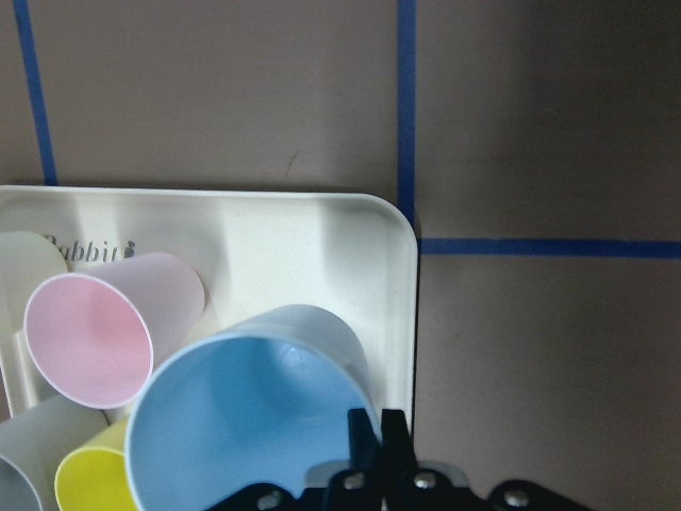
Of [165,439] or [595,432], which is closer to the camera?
[165,439]

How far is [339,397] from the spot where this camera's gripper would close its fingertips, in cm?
5.8

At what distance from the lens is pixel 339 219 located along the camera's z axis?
299 millimetres

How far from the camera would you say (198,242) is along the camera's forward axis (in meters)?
0.321

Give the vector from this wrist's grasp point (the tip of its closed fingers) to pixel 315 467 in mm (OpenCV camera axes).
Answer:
(-23, 21, 24)

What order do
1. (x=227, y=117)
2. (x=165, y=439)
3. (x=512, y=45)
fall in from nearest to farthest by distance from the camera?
(x=165, y=439) < (x=512, y=45) < (x=227, y=117)

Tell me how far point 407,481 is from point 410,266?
0.623 ft

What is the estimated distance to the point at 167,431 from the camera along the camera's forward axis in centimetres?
16.3

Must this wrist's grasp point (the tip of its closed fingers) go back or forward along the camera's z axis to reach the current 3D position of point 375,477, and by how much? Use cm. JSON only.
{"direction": "back", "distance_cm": 4.5}

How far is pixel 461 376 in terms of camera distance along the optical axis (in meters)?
0.317

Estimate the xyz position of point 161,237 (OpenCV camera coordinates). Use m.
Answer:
(-0.121, -0.011, 0.325)

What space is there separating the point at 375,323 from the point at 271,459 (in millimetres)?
134

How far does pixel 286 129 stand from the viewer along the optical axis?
0.966 feet

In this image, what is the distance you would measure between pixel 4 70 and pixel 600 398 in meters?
0.432

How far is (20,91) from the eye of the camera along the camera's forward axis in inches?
12.52

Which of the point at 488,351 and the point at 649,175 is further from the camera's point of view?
the point at 488,351

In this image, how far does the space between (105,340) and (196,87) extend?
15.7 centimetres

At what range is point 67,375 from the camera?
10.39 inches

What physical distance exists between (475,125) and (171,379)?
0.206 m

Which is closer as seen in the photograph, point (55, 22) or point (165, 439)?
point (165, 439)

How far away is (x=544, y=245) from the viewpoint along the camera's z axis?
0.286m

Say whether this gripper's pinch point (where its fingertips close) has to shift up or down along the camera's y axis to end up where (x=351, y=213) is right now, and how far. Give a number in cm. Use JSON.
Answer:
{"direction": "up", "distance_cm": 8.4}

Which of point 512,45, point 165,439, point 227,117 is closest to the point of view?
point 165,439

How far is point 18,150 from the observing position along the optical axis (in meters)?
0.330

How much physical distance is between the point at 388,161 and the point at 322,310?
0.098 meters

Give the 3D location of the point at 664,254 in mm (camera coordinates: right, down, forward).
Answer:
(179, 0, 275)

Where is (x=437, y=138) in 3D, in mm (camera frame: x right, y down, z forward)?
(53, -66, 281)
